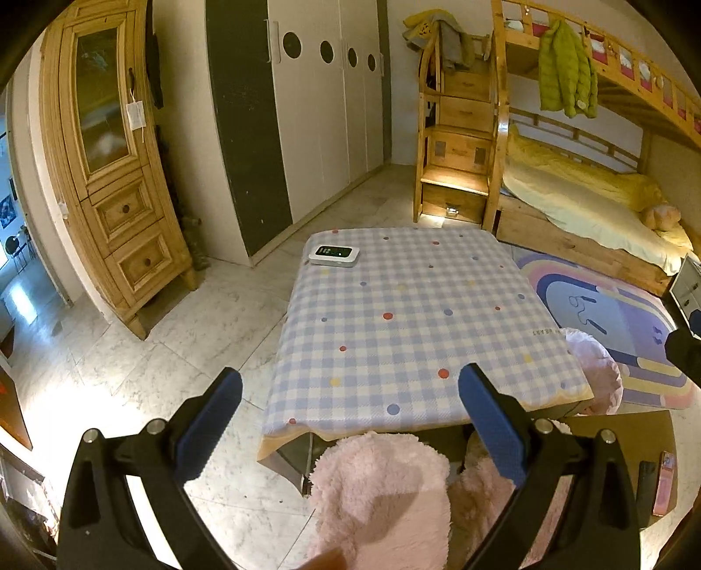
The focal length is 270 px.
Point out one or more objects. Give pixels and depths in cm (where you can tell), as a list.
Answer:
- pale pink bag [596, 373]
- wooden cabinet [114, 176]
- green display [334, 252]: 53.2 cm

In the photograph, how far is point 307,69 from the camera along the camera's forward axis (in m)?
1.097

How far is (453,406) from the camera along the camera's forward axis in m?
0.288

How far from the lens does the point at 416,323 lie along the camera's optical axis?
0.398 m

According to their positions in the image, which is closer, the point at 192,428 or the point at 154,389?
the point at 192,428

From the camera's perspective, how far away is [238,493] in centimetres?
52.5

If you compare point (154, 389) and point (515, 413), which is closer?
point (515, 413)

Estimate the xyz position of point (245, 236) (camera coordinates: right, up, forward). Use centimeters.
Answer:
(-49.4, 28.3, 118.9)

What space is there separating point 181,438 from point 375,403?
0.269m

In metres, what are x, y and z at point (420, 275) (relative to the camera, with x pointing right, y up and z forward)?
(0.131, 0.040, 0.488)

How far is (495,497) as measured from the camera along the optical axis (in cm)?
21.0

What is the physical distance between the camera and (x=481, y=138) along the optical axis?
1352 millimetres

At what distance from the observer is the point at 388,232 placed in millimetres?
621

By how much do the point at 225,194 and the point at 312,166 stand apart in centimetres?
64.4

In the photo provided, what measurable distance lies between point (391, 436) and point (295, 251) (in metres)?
1.237

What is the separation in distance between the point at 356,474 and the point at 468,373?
0.206 m

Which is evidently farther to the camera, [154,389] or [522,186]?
[522,186]

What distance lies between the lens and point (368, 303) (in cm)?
43.8
